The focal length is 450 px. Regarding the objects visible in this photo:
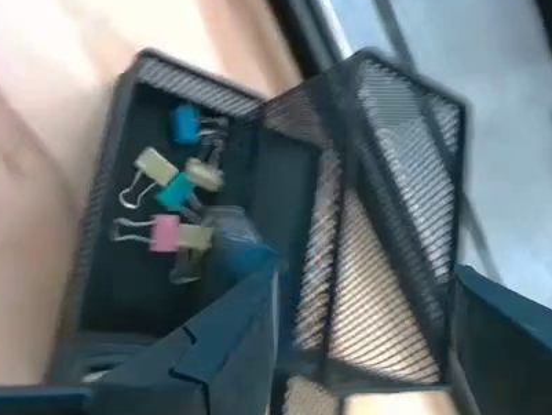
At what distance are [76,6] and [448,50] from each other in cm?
174.7

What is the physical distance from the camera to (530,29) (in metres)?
2.02

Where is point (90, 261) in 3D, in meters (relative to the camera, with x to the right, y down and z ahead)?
(-0.069, 0.020, 0.179)

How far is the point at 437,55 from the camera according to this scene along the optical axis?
1.64 m

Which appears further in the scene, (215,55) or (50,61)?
(215,55)

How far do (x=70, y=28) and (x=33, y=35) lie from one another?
1.4 centimetres

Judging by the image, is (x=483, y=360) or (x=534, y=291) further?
(x=534, y=291)

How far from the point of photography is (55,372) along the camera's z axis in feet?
0.56

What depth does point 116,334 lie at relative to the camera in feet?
0.60

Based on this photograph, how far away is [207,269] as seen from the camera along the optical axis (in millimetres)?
193

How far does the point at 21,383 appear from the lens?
6.62 inches

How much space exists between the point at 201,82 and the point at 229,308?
13.9cm

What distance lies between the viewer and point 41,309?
0.570 ft

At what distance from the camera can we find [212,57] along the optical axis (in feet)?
0.71

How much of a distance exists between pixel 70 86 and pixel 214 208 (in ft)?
0.24

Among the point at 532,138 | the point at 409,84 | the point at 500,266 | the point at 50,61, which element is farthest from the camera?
the point at 532,138

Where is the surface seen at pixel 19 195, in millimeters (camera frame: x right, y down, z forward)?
(-91, -4, 174)
